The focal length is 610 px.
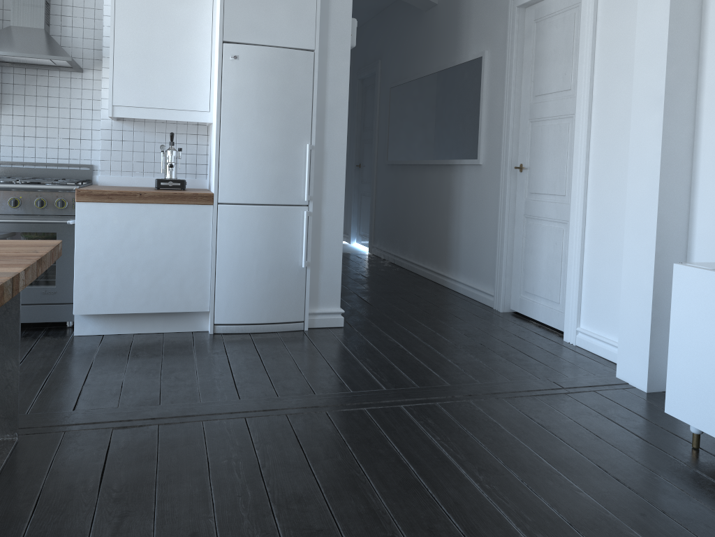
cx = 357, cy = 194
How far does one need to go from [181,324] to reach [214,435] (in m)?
1.56

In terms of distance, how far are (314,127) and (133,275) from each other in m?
1.43

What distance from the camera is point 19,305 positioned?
88.7 inches

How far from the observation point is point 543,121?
4.46 m

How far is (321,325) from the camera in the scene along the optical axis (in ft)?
13.4

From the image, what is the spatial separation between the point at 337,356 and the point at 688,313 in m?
1.83

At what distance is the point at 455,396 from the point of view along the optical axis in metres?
2.92

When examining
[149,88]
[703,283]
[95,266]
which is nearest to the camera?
[703,283]

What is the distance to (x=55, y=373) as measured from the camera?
119 inches

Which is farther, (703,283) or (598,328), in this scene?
(598,328)

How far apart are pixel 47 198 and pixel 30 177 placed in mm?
685

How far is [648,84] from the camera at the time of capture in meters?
3.13

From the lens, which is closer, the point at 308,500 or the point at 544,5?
the point at 308,500

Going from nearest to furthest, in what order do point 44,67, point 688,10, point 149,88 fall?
point 688,10 < point 149,88 < point 44,67

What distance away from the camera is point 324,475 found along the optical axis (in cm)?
212

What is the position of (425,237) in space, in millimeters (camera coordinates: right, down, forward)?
(698, 433, 6306)

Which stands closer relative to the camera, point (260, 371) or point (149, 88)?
point (260, 371)

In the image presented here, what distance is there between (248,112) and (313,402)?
1844 mm

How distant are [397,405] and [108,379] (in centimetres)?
140

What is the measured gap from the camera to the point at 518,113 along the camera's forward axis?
475cm

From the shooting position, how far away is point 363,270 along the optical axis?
655 cm

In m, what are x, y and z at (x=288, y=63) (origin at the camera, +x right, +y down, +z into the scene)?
(-0.44, -0.83, 3.87)

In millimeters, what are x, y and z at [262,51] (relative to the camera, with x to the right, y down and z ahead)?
(-588, -891, 3819)
